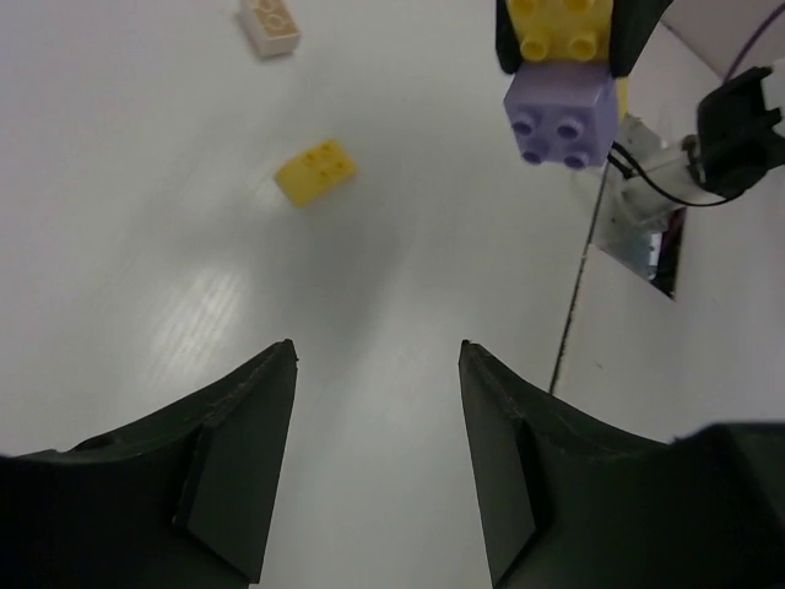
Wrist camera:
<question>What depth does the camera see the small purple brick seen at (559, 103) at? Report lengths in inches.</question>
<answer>6.0in</answer>
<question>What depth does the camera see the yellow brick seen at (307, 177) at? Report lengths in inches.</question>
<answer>14.4in</answer>
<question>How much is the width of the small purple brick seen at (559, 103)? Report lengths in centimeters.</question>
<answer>3.6cm</answer>
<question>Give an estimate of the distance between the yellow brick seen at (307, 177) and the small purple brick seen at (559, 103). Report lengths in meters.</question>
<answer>0.246m</answer>
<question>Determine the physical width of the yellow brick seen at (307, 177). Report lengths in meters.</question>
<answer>0.033m</answer>
